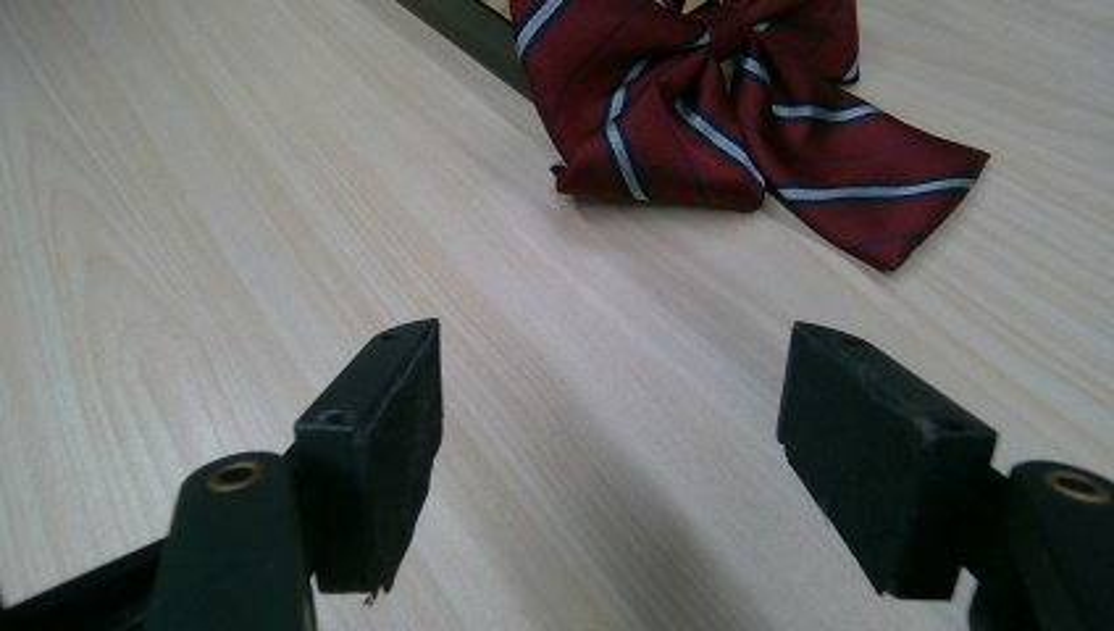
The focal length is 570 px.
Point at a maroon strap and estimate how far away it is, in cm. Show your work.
Location: (673, 132)
Opposite edges: (518, 49), (983, 163)
Span in pixels = sqrt((983 - 518)^2 + (163 - 49)^2) = 479 px
Physical span: about 15.3 cm
Distance = focal length * physical span / span in pixels = 570 * 15.3 / 479 = 18.2 cm
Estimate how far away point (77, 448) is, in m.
0.166
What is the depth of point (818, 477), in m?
0.089
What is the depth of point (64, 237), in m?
0.206
